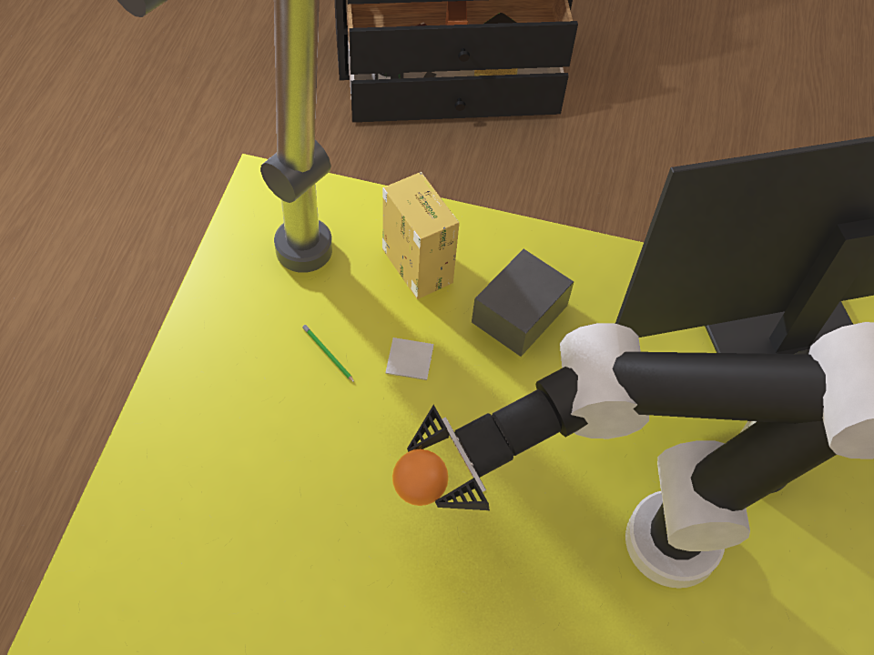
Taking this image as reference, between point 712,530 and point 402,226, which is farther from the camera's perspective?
point 402,226

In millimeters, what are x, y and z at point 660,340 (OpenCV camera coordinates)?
(330, 19, 1526)

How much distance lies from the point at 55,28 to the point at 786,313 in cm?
216.5

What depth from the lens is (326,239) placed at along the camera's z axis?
1554 mm

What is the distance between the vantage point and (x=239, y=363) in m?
1.47

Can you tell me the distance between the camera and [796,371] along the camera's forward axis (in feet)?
3.37

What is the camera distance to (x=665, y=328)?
142.8 cm

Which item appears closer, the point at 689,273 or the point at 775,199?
the point at 775,199

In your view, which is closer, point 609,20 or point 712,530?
point 712,530

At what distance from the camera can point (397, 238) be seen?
1.51 metres

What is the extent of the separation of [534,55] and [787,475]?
1638 mm

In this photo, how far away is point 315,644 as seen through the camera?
126.4 cm

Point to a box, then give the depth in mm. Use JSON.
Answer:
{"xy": [522, 302], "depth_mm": 1473}

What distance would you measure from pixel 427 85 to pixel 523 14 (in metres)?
0.34

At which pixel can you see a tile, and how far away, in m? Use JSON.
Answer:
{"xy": [410, 358], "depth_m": 1.485}

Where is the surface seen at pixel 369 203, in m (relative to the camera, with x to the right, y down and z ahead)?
(-0.108, -0.197, 1.640)

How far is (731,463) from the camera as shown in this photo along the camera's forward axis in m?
1.13

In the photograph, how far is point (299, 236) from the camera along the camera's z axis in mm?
1512

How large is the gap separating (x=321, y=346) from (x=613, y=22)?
1.80 meters
